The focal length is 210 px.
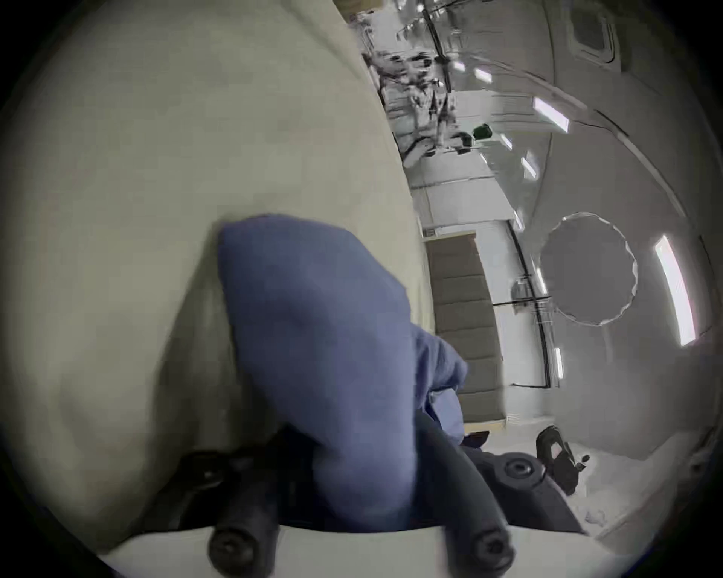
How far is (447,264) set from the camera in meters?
1.25

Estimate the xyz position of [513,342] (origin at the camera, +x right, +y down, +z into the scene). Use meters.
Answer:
(4.739, 1.646, 5.511)

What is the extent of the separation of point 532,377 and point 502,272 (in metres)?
3.58

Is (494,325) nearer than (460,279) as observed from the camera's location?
Yes

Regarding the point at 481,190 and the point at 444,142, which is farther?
the point at 481,190

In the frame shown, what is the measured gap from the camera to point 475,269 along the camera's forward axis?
1164 millimetres

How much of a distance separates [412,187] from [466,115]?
334.4 cm

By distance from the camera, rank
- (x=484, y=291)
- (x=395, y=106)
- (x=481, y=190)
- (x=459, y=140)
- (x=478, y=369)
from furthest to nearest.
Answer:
(x=395, y=106) > (x=481, y=190) > (x=459, y=140) > (x=484, y=291) > (x=478, y=369)

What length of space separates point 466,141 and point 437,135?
34.8cm

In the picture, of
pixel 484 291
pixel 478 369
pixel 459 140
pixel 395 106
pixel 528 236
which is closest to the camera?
pixel 478 369

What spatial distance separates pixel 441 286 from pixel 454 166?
3219 millimetres

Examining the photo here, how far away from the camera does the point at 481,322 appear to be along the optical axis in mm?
1012

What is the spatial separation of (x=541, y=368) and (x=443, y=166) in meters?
6.35

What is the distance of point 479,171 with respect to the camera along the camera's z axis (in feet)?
9.71

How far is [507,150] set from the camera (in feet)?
20.63

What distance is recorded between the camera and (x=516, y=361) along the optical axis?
5.24 metres

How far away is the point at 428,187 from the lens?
3190 millimetres

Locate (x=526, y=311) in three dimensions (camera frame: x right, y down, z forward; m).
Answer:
(5.441, 0.726, 5.702)

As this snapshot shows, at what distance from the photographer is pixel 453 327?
3.470 feet

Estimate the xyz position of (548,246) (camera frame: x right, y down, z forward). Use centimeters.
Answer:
(140.9, -32.9, 118.9)

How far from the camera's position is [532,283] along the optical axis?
574.2 cm

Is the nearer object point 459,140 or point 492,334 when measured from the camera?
point 492,334

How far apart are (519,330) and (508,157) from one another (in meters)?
6.99
